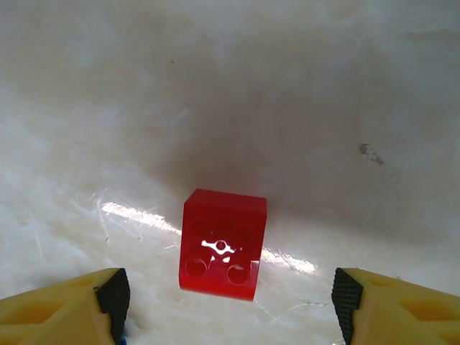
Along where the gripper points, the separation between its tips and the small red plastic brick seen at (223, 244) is 0.017 metres.
